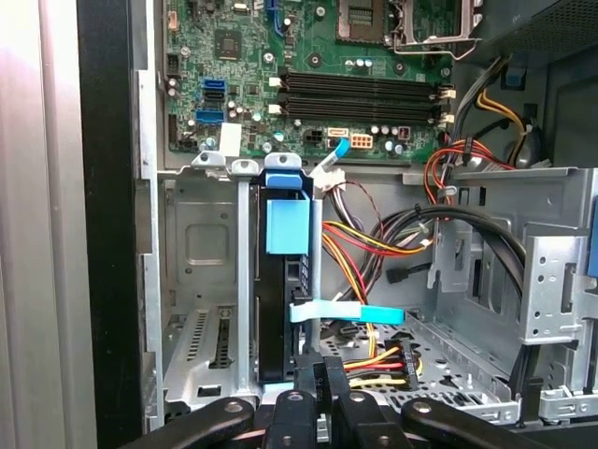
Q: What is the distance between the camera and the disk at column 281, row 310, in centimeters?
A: 18.9 cm or so.
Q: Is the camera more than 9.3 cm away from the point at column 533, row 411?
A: yes
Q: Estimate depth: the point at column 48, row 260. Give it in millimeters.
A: I'd estimate 313 mm.
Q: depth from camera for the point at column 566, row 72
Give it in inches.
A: About 13.4 in from the camera.
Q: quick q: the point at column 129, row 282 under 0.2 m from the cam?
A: yes
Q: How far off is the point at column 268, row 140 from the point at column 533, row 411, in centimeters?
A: approx 25.9 cm
